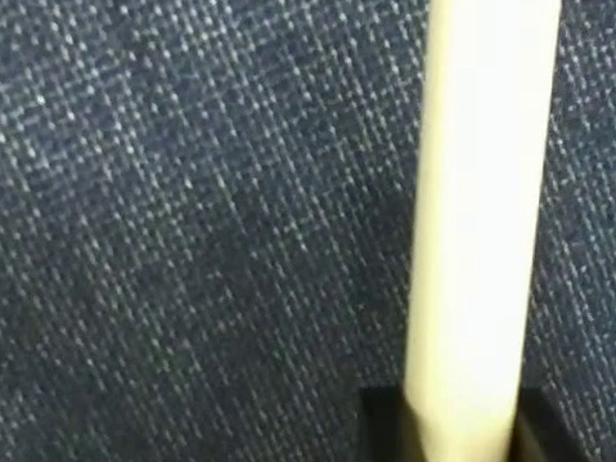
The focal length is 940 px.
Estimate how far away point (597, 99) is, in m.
0.22
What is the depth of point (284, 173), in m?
0.22
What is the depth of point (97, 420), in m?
0.23
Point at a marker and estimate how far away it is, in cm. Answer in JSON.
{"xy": [489, 178], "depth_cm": 14.2}
